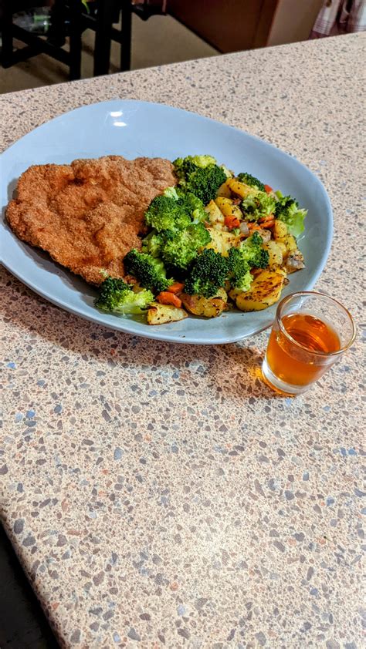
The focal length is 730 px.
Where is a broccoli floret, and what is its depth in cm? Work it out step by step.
Pixel: (122, 297)
Edge pixels: (98, 294), (151, 301)
Apparent span = sqrt((151 - 98)**2 + (301 - 294)**2) = 53 px
Actual span ~ 3.9 cm
Distance from the camera = focal length * actual span / apparent span = 730 * 3.9 / 53 = 53.7 cm
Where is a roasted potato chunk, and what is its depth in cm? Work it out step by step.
Pixel: (261, 291)
Edge pixels: (237, 306), (286, 274)
Apparent span = sqrt((286 - 237)**2 + (306 - 274)**2) = 59 px
Actual span ~ 4.4 cm
Distance from the camera = focal length * actual span / apparent span = 730 * 4.4 / 59 = 54.4 cm
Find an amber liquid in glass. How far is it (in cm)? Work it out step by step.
Pixel: (294, 355)
Edge pixels: (279, 378), (322, 321)
Apparent span = sqrt((322 - 279)**2 + (378 - 321)**2) = 71 px
Actual span ~ 5.0 cm
Distance from the camera = focal length * actual span / apparent span = 730 * 5.0 / 71 = 51.4 cm
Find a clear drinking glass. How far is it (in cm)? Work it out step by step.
Pixel: (306, 341)
Edge pixels: (275, 389), (332, 298)
Apparent span = sqrt((332 - 275)**2 + (389 - 298)**2) = 107 px
Actual span ~ 7.7 cm
Distance from the camera = focal length * actual span / apparent span = 730 * 7.7 / 107 = 52.5 cm
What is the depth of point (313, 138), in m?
0.77
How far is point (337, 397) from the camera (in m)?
0.54
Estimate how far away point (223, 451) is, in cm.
49.5
